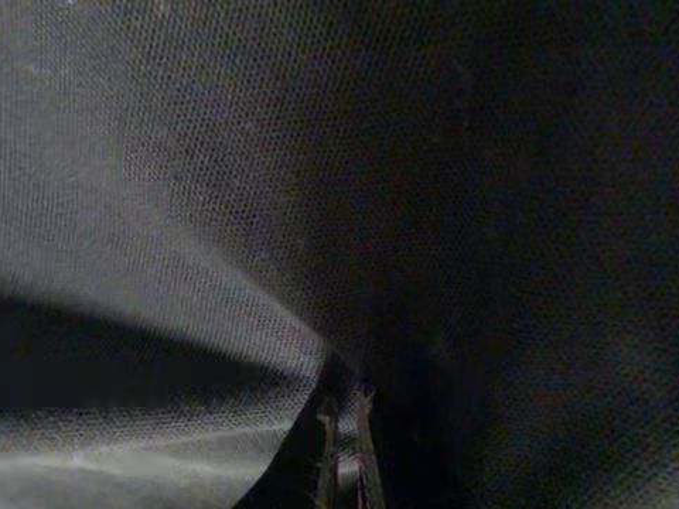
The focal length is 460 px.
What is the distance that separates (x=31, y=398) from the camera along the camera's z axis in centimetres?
11.4

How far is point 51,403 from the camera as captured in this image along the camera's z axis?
11.3 centimetres

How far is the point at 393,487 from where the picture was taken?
57mm

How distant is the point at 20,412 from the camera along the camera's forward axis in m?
0.114

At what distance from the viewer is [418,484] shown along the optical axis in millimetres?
58
